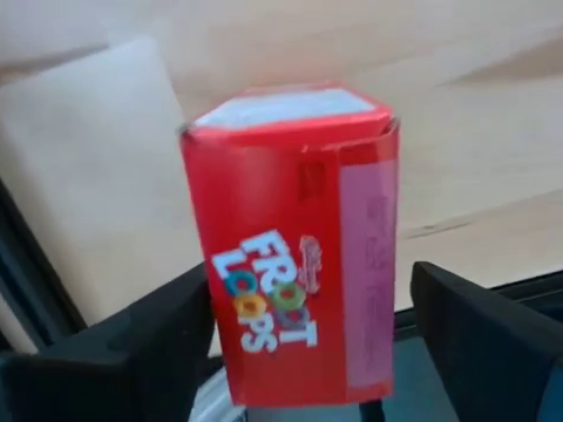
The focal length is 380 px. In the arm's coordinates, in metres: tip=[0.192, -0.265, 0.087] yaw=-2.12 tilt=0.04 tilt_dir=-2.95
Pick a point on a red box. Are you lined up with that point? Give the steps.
Red box: pixel (290, 151)
Spot straight below the gripper: (321, 280)
Gap right in the picture ≈ -0.010 m
Gap up in the picture ≈ 0.043 m
Picture right, in the arm's axes = (cos(yaw), sin(yaw)) = (cos(-2.12), sin(-2.12)) = (-0.522, -0.853)
Picture up, in the arm's axes = (-sin(yaw), cos(yaw)) = (0.853, -0.522)
Move = gap right * picture right + gap up * picture up = -0.010 * (-0.522, -0.853) + 0.043 * (0.853, -0.522) = (0.042, -0.014) m
New position = tip + move = (0.192, -0.265) + (0.042, -0.014) = (0.234, -0.279) m
Distance to move = sqrt(0.042^2 + (-0.014)^2) = 0.044 m
Lined up (within 0.02 m)? 0.044 >= 0.02, so no
